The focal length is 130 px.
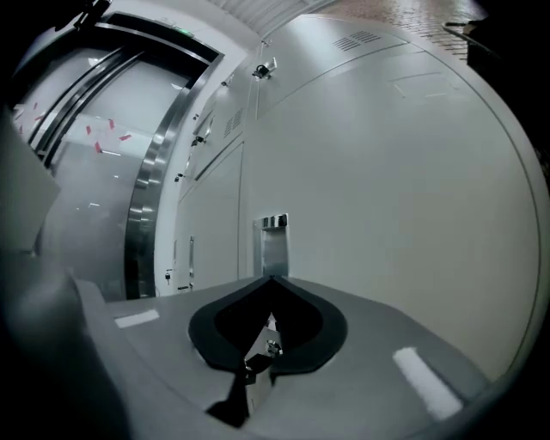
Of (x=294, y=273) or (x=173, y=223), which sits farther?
(x=173, y=223)

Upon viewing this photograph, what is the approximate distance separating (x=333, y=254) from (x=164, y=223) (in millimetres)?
749

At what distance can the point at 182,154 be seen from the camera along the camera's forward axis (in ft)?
2.075

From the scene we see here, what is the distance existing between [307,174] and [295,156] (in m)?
0.029

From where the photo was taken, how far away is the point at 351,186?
95 mm

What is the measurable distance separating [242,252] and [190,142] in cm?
85.5

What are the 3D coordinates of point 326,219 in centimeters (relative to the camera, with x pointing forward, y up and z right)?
(10.5, -0.3, 4.3)

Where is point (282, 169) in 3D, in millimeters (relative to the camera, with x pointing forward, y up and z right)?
(146, 54, 9)

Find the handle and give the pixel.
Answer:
[273, 241]

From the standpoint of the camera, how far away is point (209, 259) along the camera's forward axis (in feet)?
0.782

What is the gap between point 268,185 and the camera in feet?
0.513

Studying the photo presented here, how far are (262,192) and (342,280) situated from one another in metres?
0.129

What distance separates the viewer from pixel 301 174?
13.0 centimetres

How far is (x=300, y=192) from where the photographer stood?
0.419 ft

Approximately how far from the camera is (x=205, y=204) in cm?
28.8

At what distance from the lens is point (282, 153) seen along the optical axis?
150mm

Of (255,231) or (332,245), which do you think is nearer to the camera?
(332,245)

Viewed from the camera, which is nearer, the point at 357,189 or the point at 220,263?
the point at 357,189

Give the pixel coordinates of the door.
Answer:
(396,189)
